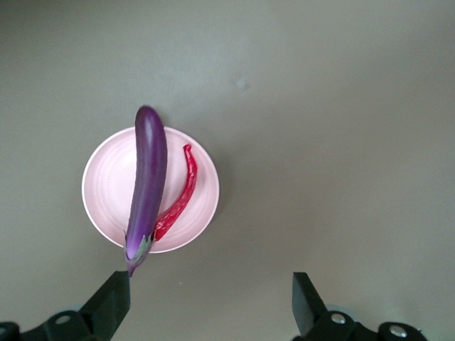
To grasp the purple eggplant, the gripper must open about 39 mm.
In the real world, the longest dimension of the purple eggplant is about 225 mm.
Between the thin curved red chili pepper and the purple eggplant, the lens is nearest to the purple eggplant.
